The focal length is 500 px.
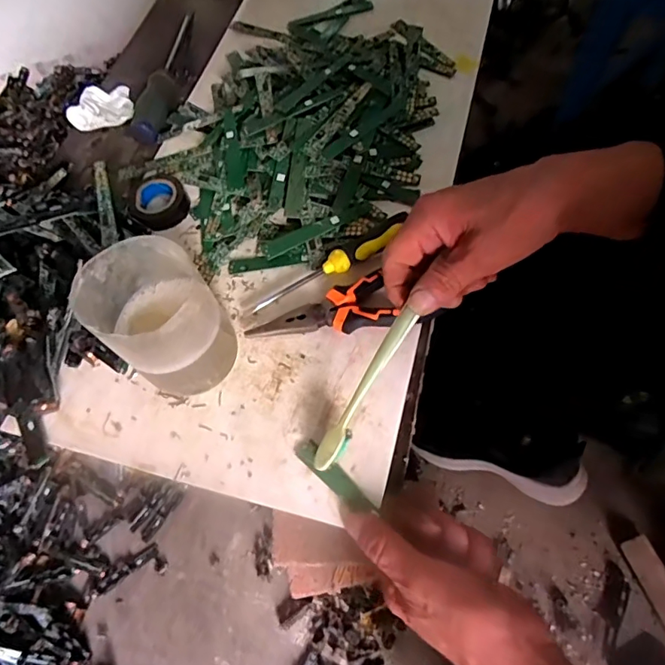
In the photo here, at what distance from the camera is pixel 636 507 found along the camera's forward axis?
0.690m

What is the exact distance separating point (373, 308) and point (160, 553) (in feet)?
1.880

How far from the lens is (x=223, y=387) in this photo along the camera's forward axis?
0.372m

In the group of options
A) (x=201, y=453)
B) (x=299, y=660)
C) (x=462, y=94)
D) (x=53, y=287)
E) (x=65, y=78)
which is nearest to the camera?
(x=201, y=453)

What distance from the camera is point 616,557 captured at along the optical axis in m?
0.664

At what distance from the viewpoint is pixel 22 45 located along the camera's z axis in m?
1.052

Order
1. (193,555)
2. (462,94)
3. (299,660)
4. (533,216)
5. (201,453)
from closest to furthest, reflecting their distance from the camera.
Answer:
1. (533,216)
2. (201,453)
3. (462,94)
4. (299,660)
5. (193,555)

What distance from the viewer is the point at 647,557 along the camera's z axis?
25.52 inches

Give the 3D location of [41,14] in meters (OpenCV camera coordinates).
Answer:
(-0.600, -0.656, 1.022)

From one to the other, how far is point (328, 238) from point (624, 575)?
1.969ft

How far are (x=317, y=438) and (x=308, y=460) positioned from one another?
1.7 cm

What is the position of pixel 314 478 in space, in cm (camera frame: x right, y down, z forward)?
(-1.2, 9.8, 33.4)

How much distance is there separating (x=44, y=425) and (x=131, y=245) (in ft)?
0.525

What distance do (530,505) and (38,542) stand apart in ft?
2.389

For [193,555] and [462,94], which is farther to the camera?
[193,555]

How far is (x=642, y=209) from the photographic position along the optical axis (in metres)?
0.298

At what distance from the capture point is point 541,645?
0.835ft

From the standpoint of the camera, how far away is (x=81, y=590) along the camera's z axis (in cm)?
71.3

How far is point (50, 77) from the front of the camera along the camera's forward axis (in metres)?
1.089

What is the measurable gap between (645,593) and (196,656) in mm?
595

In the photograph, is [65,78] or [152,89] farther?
[65,78]

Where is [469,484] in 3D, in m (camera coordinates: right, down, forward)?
(0.202, 0.226, 0.734)

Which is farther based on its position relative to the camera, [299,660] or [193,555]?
[193,555]
